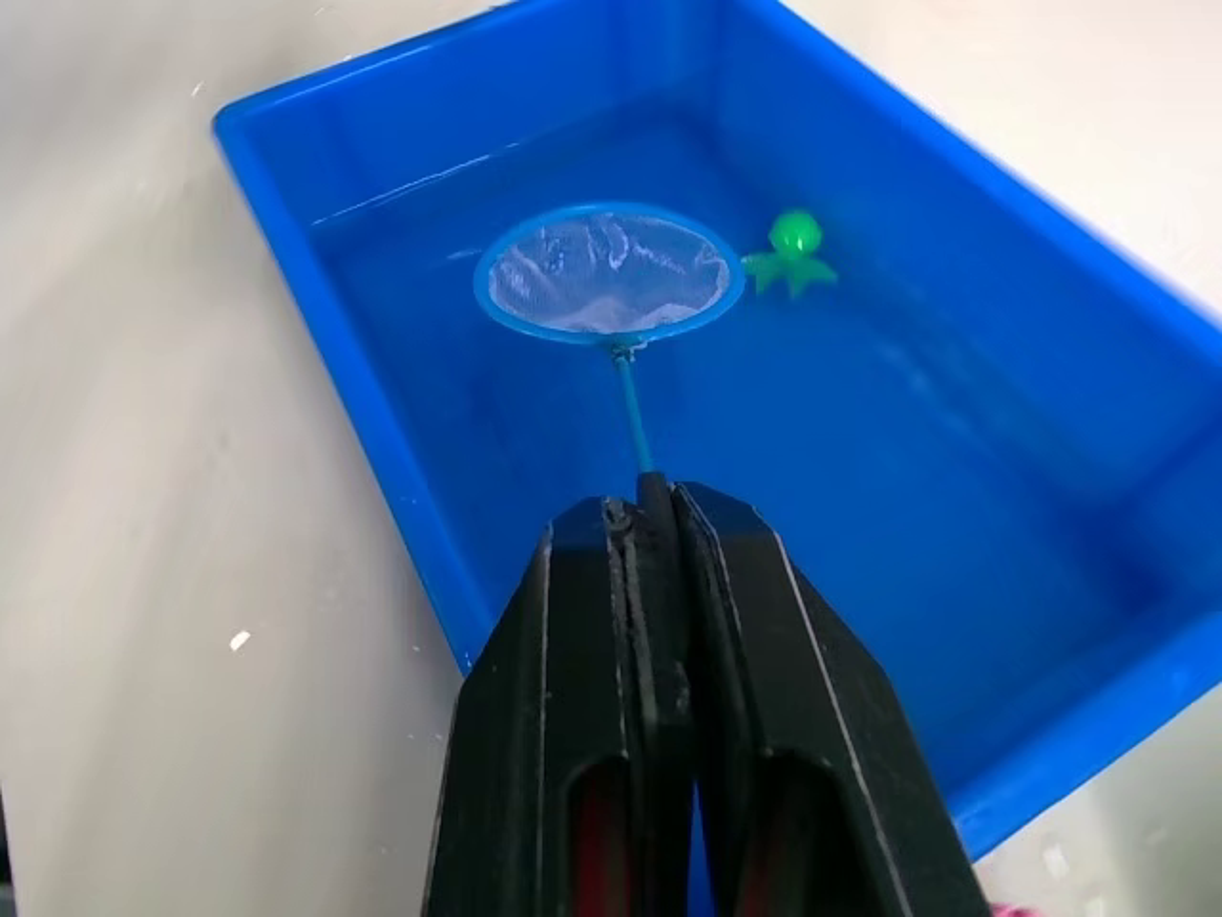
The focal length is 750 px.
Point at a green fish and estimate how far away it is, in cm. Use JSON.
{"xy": [795, 237], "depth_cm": 24.1}
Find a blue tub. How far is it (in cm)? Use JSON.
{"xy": [974, 430], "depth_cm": 21.9}
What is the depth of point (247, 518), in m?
0.241
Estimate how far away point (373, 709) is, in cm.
20.6
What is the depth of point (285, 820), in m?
0.193
